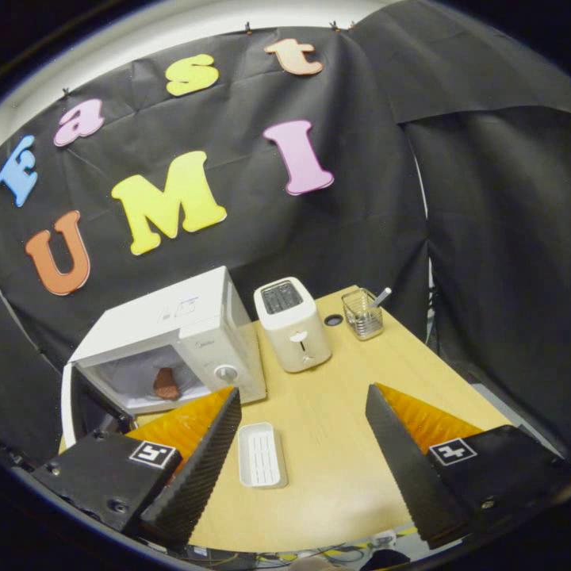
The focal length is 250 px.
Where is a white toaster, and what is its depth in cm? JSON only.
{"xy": [285, 302], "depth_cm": 57.4}
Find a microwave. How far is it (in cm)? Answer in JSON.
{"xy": [182, 330], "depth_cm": 40.4}
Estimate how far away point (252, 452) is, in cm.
37.5
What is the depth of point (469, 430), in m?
0.074
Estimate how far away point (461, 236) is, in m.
0.781
